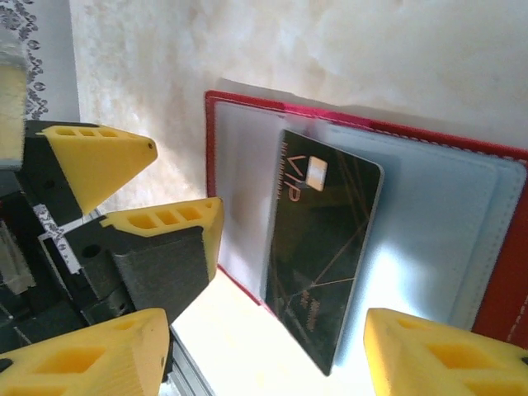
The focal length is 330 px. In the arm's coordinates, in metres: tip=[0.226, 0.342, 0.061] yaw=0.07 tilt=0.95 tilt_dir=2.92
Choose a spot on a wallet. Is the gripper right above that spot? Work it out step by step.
Wallet: pixel (444, 260)
Spot straight below the gripper: (346, 288)
Gap right in the picture ~ 0.028 m
Gap up in the picture ~ 0.018 m
Picture right, in the arm's axes = (cos(yaw), sin(yaw)) = (cos(0.07), sin(0.07)) = (0.998, 0.070)
Picture up, in the arm's axes = (-sin(yaw), cos(yaw)) = (-0.070, 0.998)
Move = gap right * picture right + gap up * picture up = 0.028 * (0.998, 0.070) + 0.018 * (-0.070, 0.998) = (0.027, 0.020) m
New position = tip + move = (0.226, 0.342) + (0.027, 0.020) = (0.253, 0.362) m
Length of the move = sqrt(0.027**2 + 0.020**2) = 0.034 m
Lined up (within 0.02 m)? 0.034 >= 0.02, so no
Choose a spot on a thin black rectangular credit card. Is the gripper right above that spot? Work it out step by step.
Thin black rectangular credit card: pixel (328, 187)
Spot straight below the gripper: (346, 288)
Gap right in the picture ~ -0.010 m
Gap up in the picture ~ 0.035 m
Picture right, in the arm's axes = (cos(yaw), sin(yaw)) = (cos(0.07), sin(0.07)) = (0.998, 0.070)
Picture up, in the arm's axes = (-sin(yaw), cos(yaw)) = (-0.070, 0.998)
Move = gap right * picture right + gap up * picture up = -0.010 * (0.998, 0.070) + 0.035 * (-0.070, 0.998) = (-0.012, 0.034) m
New position = tip + move = (0.226, 0.342) + (-0.012, 0.034) = (0.214, 0.376) m
Length of the move = sqrt((-0.012)**2 + 0.034**2) = 0.036 m
Lined up (within 0.02 m)? 0.036 >= 0.02, so no
